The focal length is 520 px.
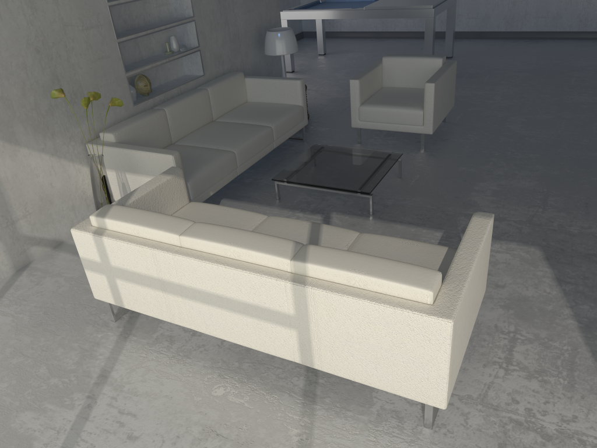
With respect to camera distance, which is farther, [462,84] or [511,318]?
[462,84]

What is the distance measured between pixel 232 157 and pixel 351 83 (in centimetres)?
136

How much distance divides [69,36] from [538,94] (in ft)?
15.2

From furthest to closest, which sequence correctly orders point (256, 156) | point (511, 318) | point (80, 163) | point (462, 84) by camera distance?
point (462, 84) > point (256, 156) > point (80, 163) > point (511, 318)

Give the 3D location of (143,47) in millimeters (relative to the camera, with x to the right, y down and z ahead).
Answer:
(-1295, -1475, 4325)

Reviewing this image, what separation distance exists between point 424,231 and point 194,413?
1873 millimetres

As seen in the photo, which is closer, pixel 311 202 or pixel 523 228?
pixel 523 228

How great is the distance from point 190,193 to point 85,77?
1.11 meters

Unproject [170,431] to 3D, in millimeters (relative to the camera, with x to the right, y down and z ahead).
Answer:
(-538, 874, 2174)

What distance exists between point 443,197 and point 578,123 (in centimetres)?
198

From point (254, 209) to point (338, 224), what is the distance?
678 mm

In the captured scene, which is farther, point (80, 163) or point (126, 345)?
point (80, 163)

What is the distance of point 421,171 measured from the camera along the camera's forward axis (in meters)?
4.17

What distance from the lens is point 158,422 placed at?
87.5 inches

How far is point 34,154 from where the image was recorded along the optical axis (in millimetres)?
3366

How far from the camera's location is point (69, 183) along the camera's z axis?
11.9 feet

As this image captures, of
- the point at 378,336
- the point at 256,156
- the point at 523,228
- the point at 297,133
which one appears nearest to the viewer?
the point at 378,336

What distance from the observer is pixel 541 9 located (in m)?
7.64

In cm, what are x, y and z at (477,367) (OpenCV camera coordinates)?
(81, 65, 233)

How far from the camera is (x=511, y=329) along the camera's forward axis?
8.27ft

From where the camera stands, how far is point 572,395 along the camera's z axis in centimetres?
216

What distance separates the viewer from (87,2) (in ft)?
11.6

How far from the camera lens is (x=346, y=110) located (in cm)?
569
